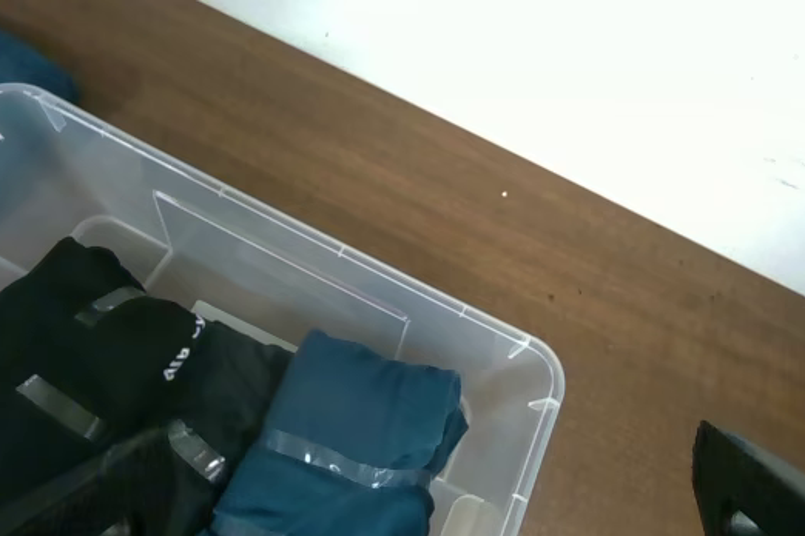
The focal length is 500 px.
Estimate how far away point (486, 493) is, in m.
0.30
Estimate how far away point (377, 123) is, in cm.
51.1
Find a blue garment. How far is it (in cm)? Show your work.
Pixel: (364, 405)
Edge pixels: (261, 440), (432, 503)
Span in pixels = √((432 - 261)² + (503 - 440)²) = 182 px
Actual span ≈ 11.4 cm
Distance = focal length · actual span / span in pixels = 500 · 11.4 / 182 = 31.3 cm
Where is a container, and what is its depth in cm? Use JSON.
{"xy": [39, 176], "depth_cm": 34.7}
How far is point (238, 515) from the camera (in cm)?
30.0
